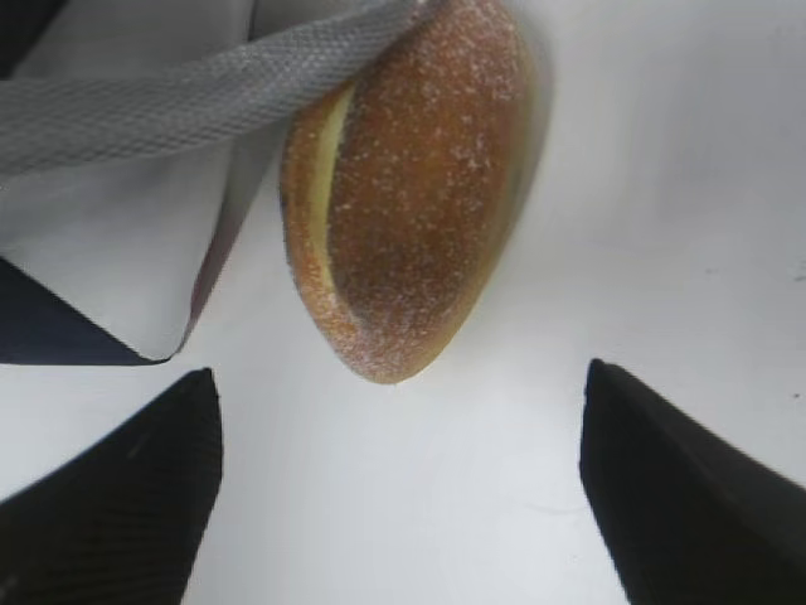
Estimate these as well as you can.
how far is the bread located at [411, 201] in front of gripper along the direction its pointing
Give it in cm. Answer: Approximately 4.8 centimeters.
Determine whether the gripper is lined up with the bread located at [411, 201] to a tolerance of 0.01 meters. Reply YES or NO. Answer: NO.
